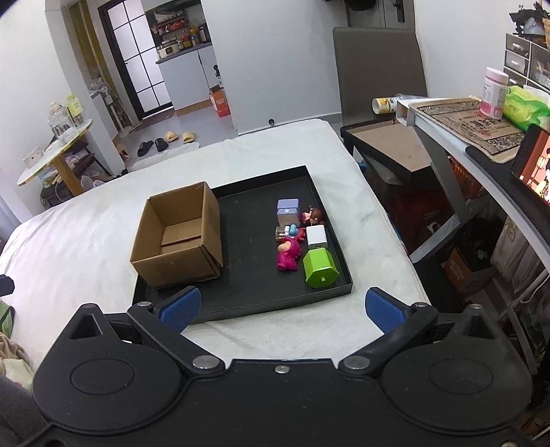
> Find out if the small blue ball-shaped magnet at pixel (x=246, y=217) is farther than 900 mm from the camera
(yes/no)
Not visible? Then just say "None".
None
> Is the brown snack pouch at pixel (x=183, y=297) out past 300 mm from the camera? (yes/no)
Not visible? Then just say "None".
None
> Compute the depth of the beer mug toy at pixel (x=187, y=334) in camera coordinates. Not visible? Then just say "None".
None
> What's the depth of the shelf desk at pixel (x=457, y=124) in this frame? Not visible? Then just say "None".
I'd estimate 321 mm.
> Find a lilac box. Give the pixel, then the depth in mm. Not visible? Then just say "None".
(x=288, y=211), 526 mm
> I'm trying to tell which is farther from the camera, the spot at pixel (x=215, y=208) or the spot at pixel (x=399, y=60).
The spot at pixel (x=399, y=60).
